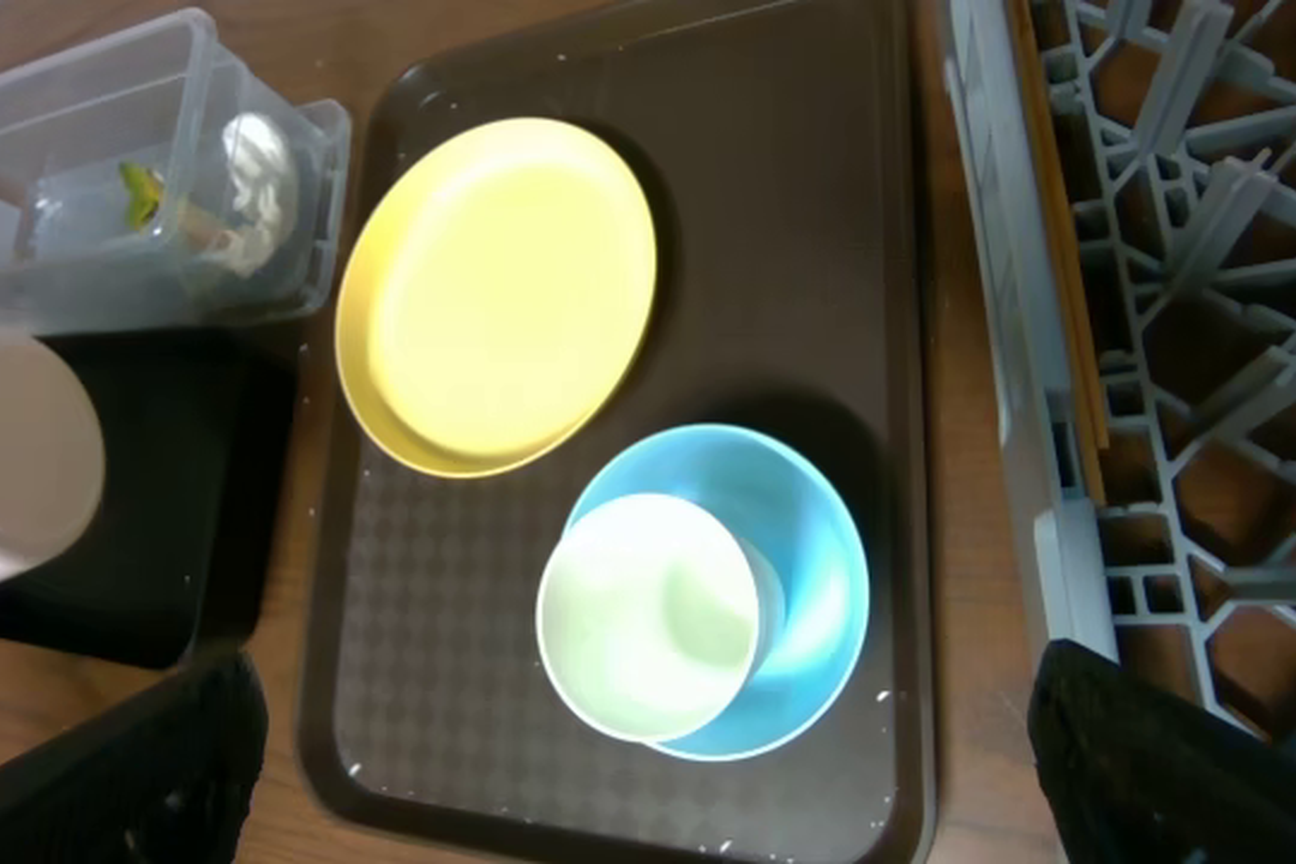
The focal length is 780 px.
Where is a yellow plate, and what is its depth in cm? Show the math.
Location: (498, 289)
Opposite edges: (412, 467), (580, 130)
Apparent size = sqrt((580 - 412)^2 + (467 - 130)^2) = 377 px
Physical size ≈ 18.5 cm
Distance = focal length * physical size / apparent size = 780 * 18.5 / 377 = 38.3 cm
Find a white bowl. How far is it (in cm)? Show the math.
Location: (656, 596)
Opposite edges: (575, 711), (721, 524)
Apparent size = sqrt((721 - 575)^2 + (711 - 524)^2) = 237 px
Physical size ≈ 7.7 cm
Distance = focal length * physical size / apparent size = 780 * 7.7 / 237 = 25.3 cm
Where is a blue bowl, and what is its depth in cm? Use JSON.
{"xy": [721, 466], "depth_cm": 31.2}
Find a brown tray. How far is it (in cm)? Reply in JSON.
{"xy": [742, 94], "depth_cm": 36.8}
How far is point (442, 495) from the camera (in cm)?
39.2
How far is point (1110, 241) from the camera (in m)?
0.277
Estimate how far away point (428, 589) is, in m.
0.385
